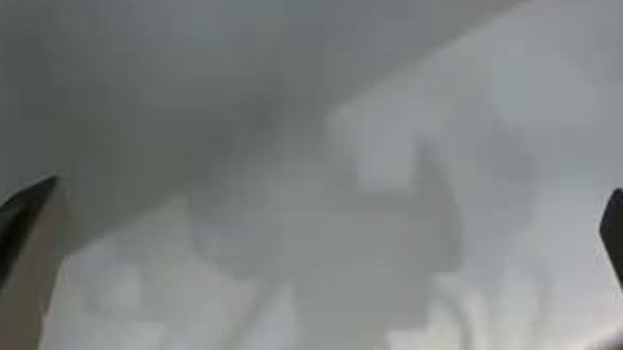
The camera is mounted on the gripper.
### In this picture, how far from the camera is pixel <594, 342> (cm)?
26.3 centimetres.

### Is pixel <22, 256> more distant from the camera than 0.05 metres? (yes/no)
Yes.

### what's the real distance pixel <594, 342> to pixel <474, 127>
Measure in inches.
3.8 inches.

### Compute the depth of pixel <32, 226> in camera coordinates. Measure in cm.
11.2 centimetres.

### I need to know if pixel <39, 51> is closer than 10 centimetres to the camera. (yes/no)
No.

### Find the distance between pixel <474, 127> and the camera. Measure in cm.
29.3 centimetres.

